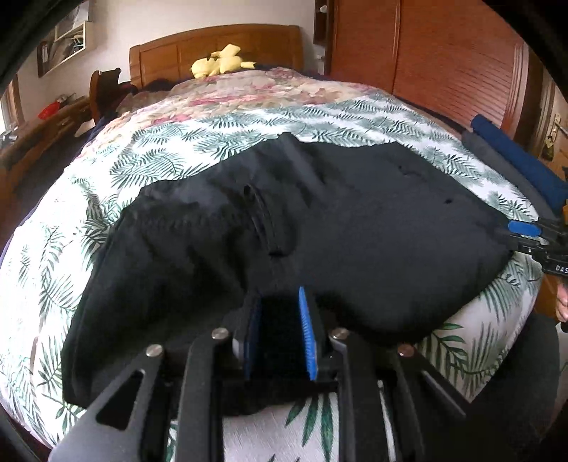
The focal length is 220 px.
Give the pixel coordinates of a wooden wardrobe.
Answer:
(444, 60)

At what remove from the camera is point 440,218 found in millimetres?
169

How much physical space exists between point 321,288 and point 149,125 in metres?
0.780

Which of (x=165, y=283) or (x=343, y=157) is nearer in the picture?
(x=165, y=283)

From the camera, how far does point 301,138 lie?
1.406 feet

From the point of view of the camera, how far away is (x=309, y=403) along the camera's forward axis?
0.359 ft

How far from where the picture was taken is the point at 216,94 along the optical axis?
95.8 cm

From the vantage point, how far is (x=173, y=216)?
158 millimetres

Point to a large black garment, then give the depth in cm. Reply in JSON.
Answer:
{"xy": [320, 227], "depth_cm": 16.5}

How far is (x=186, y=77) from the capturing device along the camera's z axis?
1271mm

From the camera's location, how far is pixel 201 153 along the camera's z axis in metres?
0.386

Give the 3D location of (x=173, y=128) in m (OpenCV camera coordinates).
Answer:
(-0.304, -0.303, 0.503)

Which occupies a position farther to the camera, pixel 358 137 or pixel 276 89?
pixel 276 89

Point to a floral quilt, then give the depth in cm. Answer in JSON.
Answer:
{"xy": [249, 92], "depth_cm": 91.0}

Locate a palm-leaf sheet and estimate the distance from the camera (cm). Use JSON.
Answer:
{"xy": [170, 160], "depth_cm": 37.1}

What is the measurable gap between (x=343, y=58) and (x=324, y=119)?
47.15 inches

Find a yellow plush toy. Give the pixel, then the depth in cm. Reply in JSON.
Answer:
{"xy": [220, 64], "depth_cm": 119.6}

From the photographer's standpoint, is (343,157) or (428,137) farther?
(428,137)

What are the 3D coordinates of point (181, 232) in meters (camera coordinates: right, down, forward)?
(-0.072, -0.003, 0.147)

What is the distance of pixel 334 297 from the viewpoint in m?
0.126

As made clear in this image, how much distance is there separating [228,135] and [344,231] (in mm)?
404

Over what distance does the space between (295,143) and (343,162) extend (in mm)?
74
